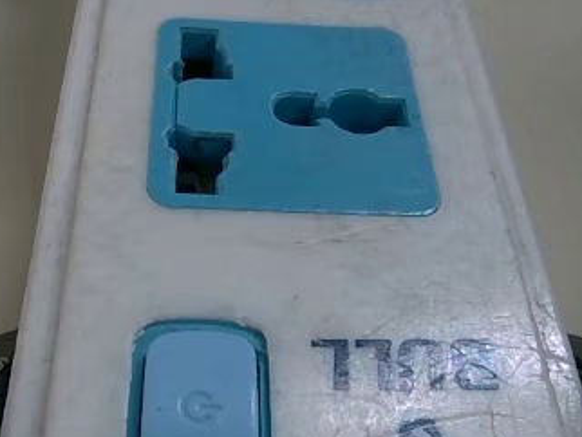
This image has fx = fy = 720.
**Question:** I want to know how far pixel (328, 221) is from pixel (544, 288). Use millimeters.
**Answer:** about 24 mm

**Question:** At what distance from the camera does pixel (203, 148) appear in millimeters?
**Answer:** about 88 mm

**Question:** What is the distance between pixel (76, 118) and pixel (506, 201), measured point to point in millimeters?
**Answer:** about 53 mm

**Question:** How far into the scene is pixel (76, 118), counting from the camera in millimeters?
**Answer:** about 88 mm

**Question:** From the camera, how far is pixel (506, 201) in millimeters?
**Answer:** about 87 mm

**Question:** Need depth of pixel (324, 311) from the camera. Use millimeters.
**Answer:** about 74 mm

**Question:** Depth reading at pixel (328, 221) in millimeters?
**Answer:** about 81 mm

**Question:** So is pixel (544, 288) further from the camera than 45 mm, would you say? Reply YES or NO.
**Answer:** YES

